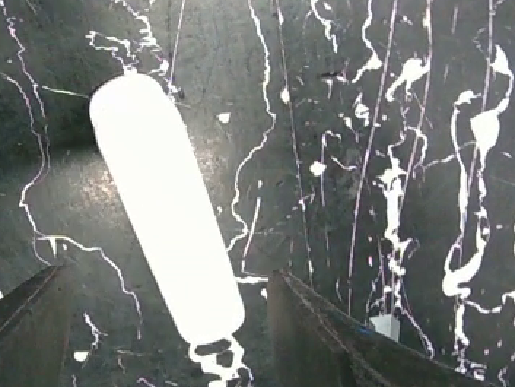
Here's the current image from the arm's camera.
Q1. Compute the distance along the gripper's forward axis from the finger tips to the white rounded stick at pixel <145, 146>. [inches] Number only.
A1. 2.1

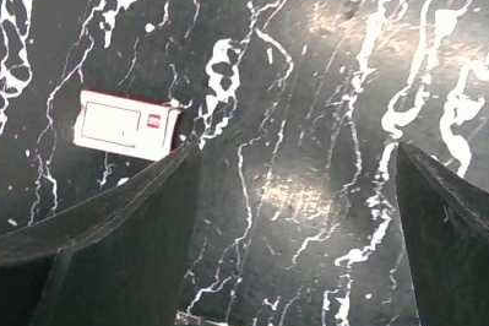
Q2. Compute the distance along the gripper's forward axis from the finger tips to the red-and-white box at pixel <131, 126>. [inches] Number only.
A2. 4.8

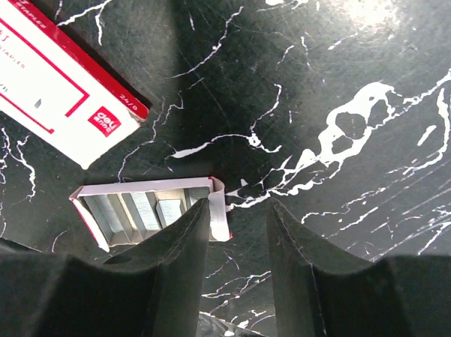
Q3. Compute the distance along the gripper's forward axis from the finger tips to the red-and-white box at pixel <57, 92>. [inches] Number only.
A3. 0.3

